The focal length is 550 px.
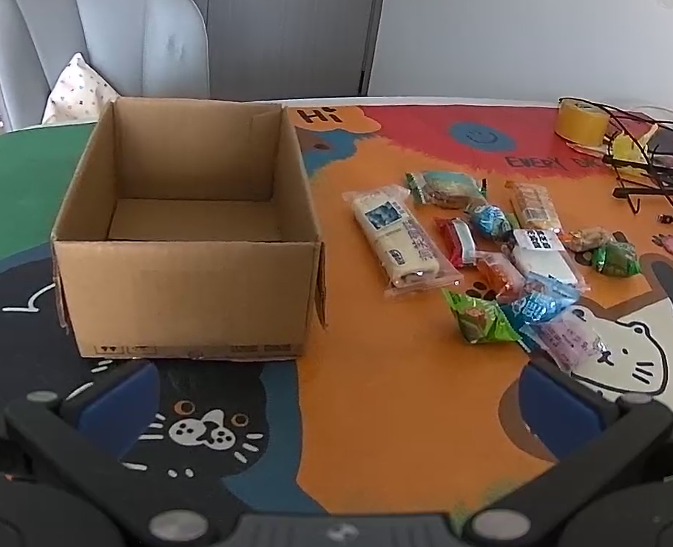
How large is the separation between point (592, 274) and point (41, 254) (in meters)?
0.501

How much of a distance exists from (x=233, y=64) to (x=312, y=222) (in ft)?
6.371

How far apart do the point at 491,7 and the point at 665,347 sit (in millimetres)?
1350

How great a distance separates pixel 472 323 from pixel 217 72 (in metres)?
1.944

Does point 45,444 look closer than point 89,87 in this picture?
Yes

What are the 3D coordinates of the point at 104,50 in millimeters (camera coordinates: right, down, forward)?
(-449, -421, 931)

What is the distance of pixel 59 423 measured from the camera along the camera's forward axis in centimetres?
8.3

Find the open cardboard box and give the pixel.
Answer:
(189, 229)

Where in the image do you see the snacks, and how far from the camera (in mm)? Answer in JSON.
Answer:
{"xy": [485, 266], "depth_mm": 453}

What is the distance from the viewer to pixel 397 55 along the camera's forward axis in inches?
79.71

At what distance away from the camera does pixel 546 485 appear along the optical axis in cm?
6.9

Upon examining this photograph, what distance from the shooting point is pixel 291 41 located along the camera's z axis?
2081 millimetres

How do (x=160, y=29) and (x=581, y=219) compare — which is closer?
(x=581, y=219)

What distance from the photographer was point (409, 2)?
187.4 centimetres

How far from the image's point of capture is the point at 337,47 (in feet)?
7.115

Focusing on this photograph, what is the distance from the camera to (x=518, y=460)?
32.4cm

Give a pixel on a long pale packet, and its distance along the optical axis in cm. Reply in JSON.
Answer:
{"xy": [401, 244], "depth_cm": 44.4}

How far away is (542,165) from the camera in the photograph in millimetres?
672

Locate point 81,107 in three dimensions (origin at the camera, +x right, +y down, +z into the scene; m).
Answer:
(-0.450, -0.284, 0.864)

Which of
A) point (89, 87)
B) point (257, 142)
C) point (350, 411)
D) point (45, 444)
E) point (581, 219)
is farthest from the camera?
point (89, 87)

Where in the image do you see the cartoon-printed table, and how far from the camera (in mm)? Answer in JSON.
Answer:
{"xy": [400, 429], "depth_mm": 335}
